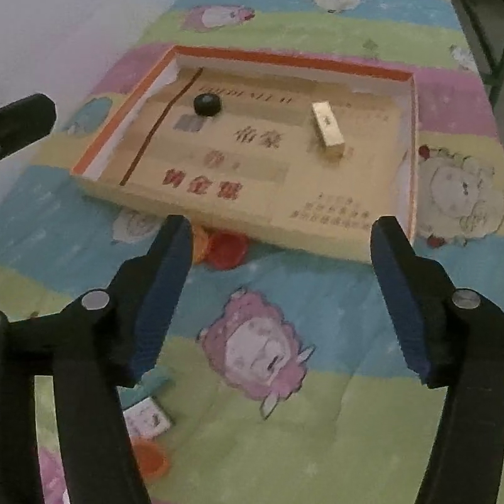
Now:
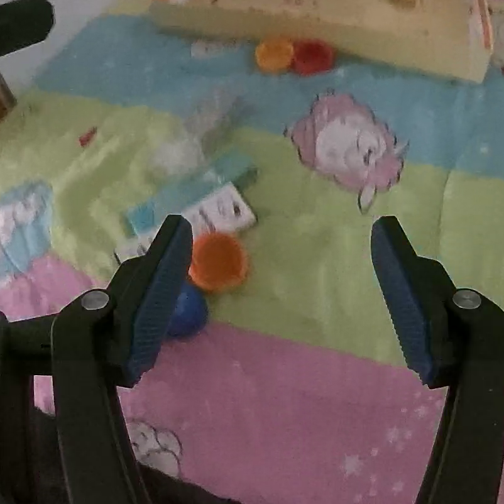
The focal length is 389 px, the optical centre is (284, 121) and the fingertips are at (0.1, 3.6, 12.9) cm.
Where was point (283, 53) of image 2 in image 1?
[197, 244]
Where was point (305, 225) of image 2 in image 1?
[213, 431]
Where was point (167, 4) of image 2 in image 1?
[84, 179]
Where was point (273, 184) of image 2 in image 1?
[186, 390]
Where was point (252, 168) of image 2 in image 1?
[167, 379]
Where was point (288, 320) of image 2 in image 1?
[202, 499]
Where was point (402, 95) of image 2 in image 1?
[313, 292]
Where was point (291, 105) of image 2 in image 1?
[204, 305]
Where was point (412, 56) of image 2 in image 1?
[325, 249]
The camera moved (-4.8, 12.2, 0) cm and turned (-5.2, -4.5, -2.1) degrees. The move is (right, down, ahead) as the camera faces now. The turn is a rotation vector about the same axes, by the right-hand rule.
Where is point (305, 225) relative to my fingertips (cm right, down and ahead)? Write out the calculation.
In image 1: (213, 431)
Lens distortion: too large to triangulate
Depth ≈ 20.8 cm
Right of the camera = (x - centre x) * depth / focal length = (305 - 284) * 20.8 / 389 = 1.1 cm
Down from the camera = (y - centre y) * depth / focal length = (225 - 121) * 20.8 / 389 = 5.6 cm
From the fingertips = (right, down, depth) - fingertips = (1.1, 5.6, 20.8) - (0.1, 3.6, 12.9) = (1.0, 2.0, 7.9) cm
Between the fingers? no
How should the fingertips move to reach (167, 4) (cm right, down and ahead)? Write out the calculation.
In image 1: (84, 179)
Lens distortion: too large to triangulate
Depth ≈ 32.8 cm
Right of the camera ≈ -10.6 cm
Down from the camera ≈ -10.5 cm
From the fingertips = (right, down, depth) - fingertips = (-10.6, -10.5, 32.8) - (0.1, 3.6, 12.9) = (-10.7, -14.1, 19.9) cm
Between the fingers? no
